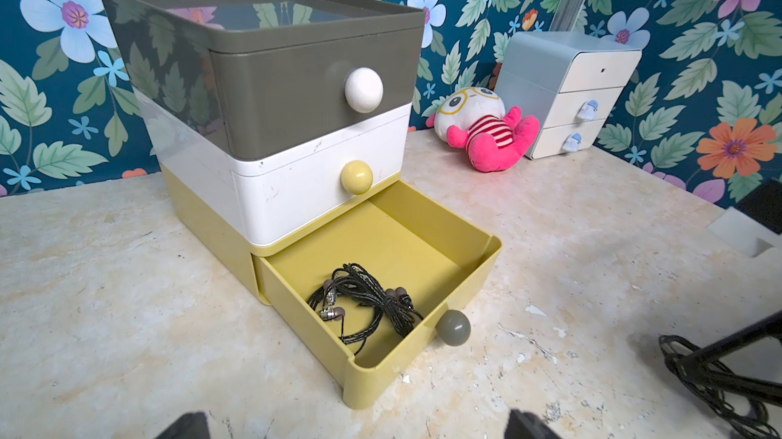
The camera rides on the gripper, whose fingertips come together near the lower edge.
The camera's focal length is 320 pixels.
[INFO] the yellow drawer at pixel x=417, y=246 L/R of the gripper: right
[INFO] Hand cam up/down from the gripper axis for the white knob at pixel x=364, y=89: up
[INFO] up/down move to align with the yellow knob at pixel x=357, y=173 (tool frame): up 0.017 metres
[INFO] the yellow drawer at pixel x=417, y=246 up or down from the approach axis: down
